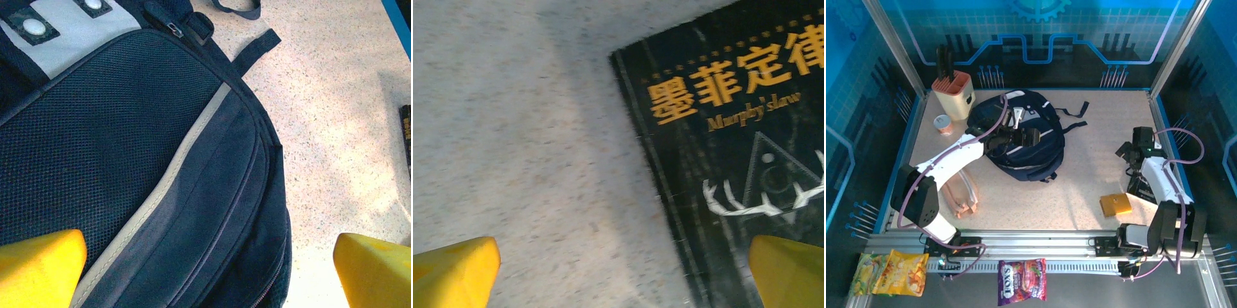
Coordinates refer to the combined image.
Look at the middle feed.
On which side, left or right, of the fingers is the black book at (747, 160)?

Right

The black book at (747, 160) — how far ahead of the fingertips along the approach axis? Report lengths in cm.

Approximately 7.3 centimetres

